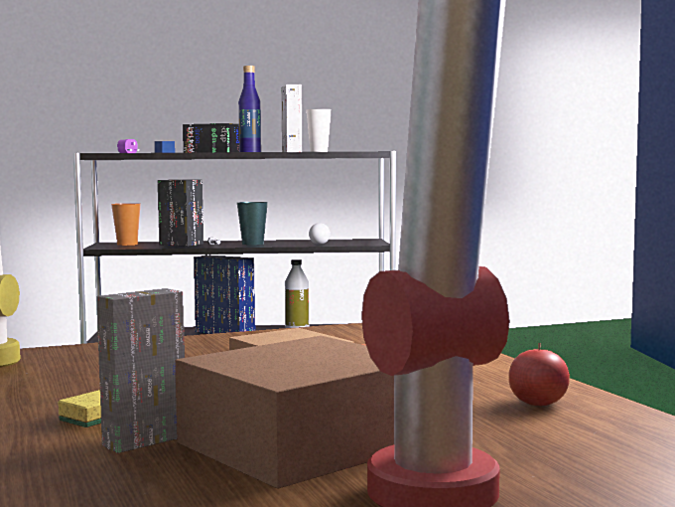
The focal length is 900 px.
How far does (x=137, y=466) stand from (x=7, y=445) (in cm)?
18.3

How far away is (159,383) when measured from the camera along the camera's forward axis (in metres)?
1.031

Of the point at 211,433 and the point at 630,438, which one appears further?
the point at 630,438

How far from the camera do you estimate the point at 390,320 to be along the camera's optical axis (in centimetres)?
82.3

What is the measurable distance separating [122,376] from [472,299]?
415 millimetres

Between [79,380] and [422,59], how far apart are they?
0.812m

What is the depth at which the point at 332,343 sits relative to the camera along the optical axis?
111.5cm

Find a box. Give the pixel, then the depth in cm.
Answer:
[139, 366], 101.2 cm

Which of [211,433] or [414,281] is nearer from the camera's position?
[414,281]

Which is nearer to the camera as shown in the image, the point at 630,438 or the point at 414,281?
the point at 414,281

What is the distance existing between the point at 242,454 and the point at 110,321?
8.33 inches

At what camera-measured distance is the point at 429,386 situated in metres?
0.825

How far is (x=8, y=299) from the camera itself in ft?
4.743

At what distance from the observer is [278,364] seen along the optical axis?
100.0cm

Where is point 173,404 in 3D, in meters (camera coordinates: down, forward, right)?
(0.176, 1.046, -0.193)

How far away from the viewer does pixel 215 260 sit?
238.7cm

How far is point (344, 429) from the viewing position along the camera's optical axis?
942 mm

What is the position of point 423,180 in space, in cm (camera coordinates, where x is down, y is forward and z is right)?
(-6.5, 79.6, 7.6)
